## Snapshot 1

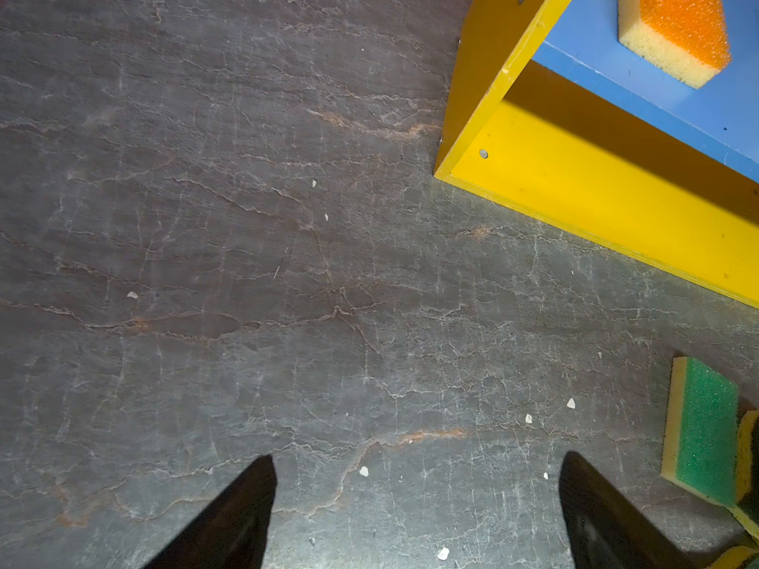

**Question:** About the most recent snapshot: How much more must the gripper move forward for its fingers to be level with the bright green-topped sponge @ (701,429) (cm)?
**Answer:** 16.3

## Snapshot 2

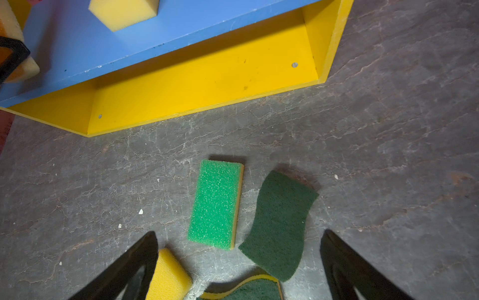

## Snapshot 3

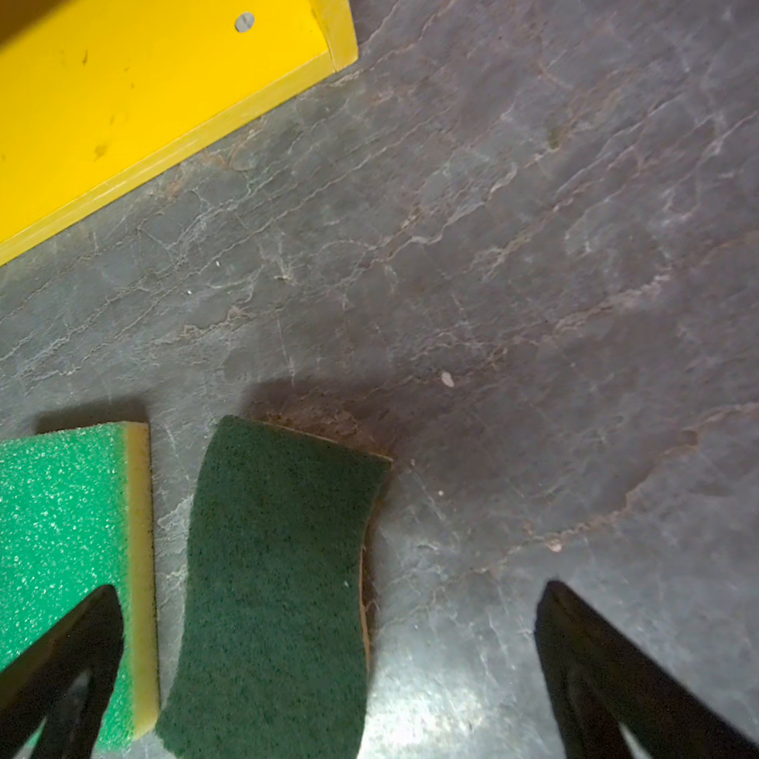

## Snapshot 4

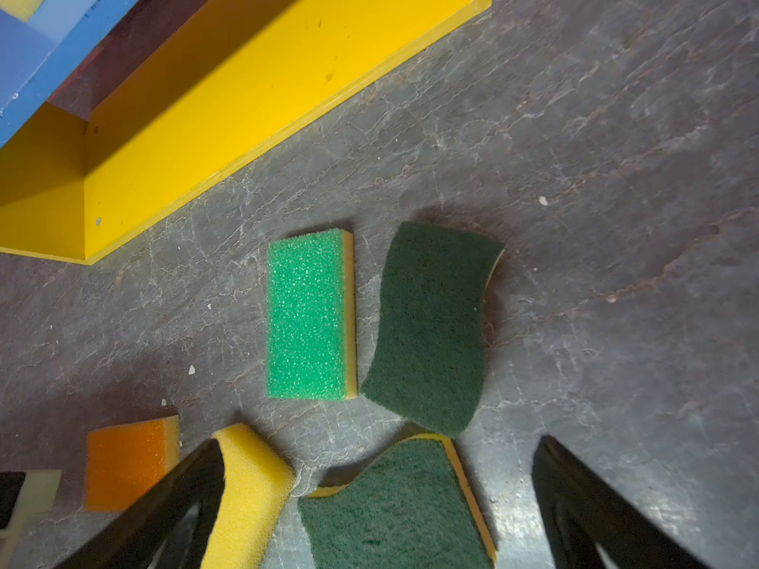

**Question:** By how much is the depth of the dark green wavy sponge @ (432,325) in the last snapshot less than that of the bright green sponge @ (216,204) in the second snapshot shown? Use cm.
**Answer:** 5.9

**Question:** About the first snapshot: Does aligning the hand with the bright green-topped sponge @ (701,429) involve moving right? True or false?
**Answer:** true

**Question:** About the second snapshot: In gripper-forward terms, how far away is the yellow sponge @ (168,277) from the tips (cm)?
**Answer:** 7.1

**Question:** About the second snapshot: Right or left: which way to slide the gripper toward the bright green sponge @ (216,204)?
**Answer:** left

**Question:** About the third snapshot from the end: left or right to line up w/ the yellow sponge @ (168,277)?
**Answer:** left

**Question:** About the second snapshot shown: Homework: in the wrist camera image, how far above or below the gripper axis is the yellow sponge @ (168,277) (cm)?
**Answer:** down: 17.0

